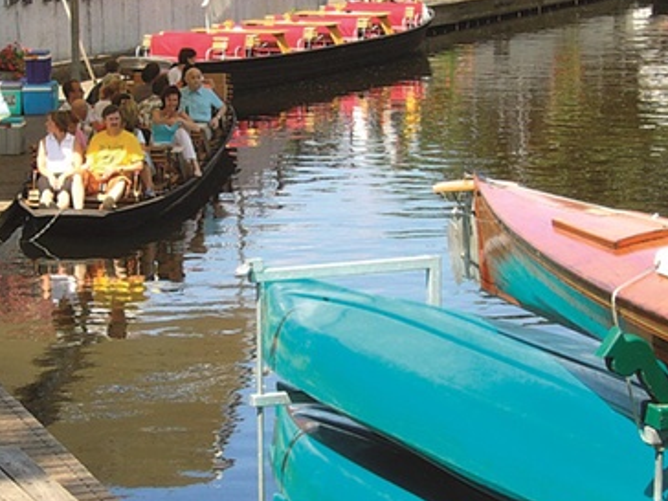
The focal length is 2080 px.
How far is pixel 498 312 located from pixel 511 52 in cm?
1805

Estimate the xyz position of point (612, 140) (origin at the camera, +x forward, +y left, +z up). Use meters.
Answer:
(24.80, -3.26, 1.30)

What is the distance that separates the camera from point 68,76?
27150mm

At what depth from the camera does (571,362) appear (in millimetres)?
6411

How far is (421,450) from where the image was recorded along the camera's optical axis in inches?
253

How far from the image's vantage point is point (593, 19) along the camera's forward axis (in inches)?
1504

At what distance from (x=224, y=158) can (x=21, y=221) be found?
449 centimetres

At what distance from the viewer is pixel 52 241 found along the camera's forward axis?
18.4 m

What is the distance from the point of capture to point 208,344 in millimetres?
15328

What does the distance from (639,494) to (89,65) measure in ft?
67.5

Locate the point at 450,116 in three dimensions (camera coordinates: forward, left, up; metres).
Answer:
(26.76, -1.48, 1.71)

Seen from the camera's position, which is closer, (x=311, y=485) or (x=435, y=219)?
(x=311, y=485)

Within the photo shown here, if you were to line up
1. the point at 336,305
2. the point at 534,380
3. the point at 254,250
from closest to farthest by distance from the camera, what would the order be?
1. the point at 534,380
2. the point at 336,305
3. the point at 254,250

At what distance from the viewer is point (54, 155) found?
18.4m

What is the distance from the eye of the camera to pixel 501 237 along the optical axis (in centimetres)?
711

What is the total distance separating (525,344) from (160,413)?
284 inches

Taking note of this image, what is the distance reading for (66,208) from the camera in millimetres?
18248

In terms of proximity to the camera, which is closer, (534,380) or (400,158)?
(534,380)

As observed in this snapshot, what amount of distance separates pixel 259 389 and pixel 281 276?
0.44 m

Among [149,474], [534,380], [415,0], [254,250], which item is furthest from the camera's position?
[415,0]

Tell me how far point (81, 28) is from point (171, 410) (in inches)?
622

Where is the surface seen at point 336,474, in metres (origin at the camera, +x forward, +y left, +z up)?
(7.01, -0.01, -0.75)

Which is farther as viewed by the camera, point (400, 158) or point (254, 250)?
point (400, 158)
